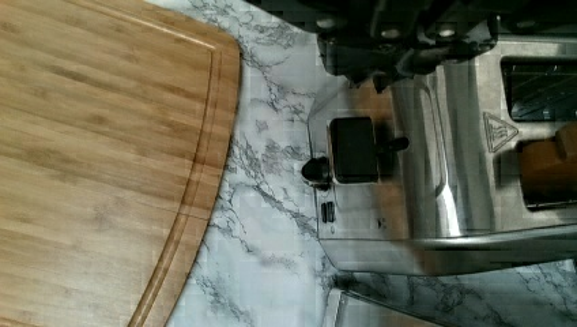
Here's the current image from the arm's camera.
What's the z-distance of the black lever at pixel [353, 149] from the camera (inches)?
Around 9.7 in
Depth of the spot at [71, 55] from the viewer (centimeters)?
Around 34.5 cm
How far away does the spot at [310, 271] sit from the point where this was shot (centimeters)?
Around 38.4 cm
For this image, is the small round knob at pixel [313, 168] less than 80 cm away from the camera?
Yep
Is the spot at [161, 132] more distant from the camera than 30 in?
Nope
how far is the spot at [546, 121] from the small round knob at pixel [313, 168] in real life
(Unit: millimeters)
Around 163 mm
